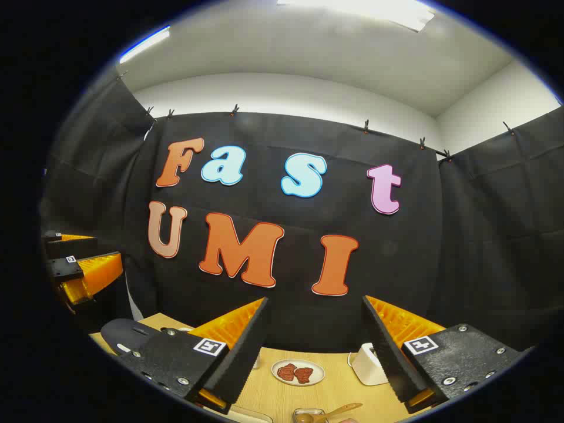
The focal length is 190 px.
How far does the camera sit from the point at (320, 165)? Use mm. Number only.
819

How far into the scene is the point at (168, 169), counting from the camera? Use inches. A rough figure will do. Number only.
34

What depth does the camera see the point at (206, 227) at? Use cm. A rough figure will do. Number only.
79

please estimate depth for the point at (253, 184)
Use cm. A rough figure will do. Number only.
81

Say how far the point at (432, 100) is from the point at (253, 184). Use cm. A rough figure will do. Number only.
282

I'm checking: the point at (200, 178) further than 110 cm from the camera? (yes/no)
no

